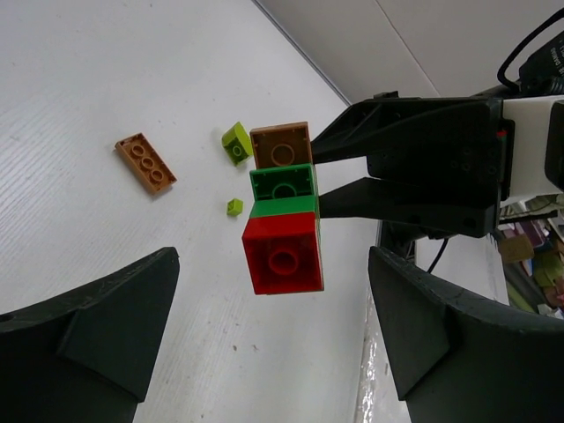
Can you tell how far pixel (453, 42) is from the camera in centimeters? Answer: 68.7
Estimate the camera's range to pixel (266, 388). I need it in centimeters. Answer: 37.8
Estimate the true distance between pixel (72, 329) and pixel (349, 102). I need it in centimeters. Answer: 79.4
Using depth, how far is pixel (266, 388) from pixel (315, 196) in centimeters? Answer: 28.6
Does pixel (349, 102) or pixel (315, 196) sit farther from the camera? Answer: pixel (349, 102)
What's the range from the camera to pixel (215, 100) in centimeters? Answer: 48.0
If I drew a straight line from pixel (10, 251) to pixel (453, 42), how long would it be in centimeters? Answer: 79.1
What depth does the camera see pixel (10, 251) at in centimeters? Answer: 26.7
